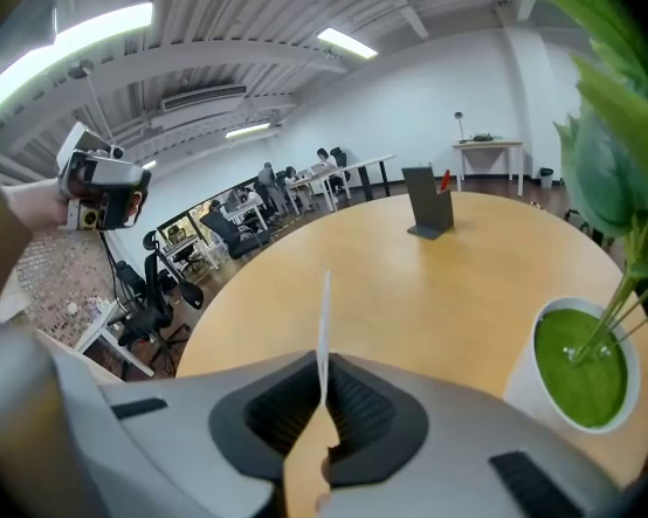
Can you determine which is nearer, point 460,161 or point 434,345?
point 434,345

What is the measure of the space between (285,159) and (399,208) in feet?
19.253

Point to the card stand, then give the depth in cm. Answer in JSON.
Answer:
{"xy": [427, 212], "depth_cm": 37.4}

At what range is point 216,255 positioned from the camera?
4201 millimetres

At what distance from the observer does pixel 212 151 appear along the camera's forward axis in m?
3.804

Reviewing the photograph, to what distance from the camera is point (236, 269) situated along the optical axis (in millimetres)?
2880

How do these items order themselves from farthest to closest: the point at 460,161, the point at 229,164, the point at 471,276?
the point at 229,164
the point at 460,161
the point at 471,276

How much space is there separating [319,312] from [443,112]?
3.937 m

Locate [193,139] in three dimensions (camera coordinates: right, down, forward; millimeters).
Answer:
(-3475, -3195, 3523)

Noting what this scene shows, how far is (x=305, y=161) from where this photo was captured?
4.922 m

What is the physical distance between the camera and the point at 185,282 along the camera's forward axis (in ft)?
5.016

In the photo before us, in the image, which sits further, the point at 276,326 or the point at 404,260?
the point at 404,260

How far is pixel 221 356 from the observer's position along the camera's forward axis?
293 mm

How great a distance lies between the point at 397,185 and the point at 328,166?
5.270 feet

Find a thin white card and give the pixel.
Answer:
[325,320]

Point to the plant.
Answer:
(611,138)

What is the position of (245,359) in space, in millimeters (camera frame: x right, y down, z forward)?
(-140, 178, 271)

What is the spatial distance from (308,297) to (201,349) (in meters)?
0.275

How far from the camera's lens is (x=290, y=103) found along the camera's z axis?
12.011 ft

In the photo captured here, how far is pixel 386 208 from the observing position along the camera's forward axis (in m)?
0.631
